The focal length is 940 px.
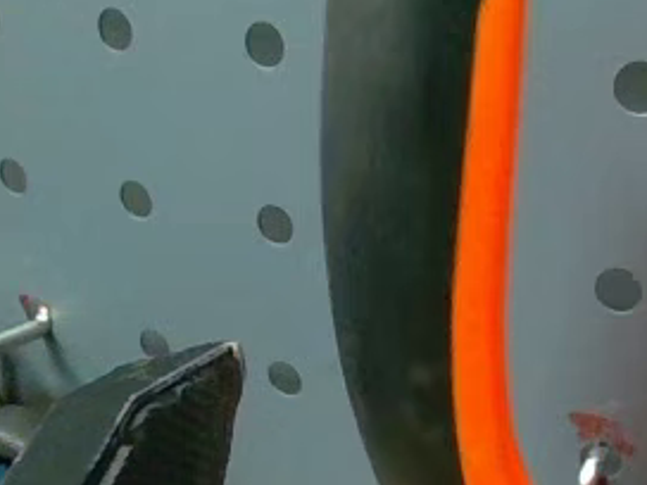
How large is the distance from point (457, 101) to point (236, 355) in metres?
0.043

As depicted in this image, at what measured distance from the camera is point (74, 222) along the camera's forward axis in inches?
6.32

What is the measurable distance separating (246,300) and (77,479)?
77 mm

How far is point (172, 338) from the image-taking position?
0.158 meters

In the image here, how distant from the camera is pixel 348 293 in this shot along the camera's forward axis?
7.2 cm

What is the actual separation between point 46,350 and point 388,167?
12.4 centimetres

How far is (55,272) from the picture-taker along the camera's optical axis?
0.167 metres

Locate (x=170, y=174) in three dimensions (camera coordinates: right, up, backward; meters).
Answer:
(-0.022, 0.010, -0.146)

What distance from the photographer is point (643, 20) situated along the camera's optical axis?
0.342 feet

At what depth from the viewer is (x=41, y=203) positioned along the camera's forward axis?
6.40 inches

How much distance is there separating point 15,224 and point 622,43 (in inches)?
4.23

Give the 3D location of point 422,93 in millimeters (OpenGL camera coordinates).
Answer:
(7, 10, -64)

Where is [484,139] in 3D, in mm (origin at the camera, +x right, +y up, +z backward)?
(11, 7, -65)

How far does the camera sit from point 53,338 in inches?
6.83

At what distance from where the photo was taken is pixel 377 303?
0.070m

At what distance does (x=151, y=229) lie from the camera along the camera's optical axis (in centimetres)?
15.2

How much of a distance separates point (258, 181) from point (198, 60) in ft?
0.060

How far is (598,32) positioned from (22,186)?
0.326ft

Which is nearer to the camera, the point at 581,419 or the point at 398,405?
the point at 398,405
